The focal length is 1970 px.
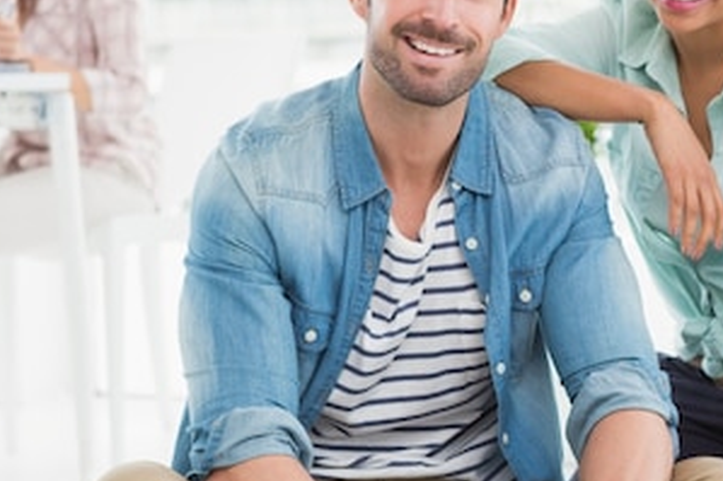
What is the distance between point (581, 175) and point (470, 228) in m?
0.14

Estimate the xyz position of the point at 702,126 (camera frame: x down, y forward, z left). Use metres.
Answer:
(-0.13, 2.30, -0.40)

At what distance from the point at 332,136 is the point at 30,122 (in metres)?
1.62

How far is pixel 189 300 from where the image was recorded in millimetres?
1918

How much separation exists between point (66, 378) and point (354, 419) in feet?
10.3

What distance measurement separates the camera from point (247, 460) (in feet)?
5.99

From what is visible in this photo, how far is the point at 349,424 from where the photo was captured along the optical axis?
201 cm

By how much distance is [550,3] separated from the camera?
14.2ft

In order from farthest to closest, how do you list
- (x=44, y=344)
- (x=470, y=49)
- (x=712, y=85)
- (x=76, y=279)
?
(x=44, y=344) > (x=76, y=279) > (x=712, y=85) > (x=470, y=49)

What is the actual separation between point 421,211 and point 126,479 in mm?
395

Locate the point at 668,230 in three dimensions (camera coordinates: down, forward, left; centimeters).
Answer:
(-1, 228, -36)

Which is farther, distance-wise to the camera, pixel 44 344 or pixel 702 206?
pixel 44 344

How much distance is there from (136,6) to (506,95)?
179 centimetres

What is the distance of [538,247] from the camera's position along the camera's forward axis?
1.99 m

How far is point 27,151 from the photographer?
386cm

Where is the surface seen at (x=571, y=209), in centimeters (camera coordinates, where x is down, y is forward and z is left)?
(-3, 200, -21)

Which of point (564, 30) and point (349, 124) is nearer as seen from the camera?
point (349, 124)

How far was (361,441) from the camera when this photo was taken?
204cm

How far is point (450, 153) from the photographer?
2.00 metres

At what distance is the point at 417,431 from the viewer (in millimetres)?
2045

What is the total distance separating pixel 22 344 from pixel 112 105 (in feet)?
4.68

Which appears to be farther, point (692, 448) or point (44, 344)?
point (44, 344)

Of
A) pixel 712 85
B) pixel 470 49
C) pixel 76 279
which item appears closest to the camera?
pixel 470 49
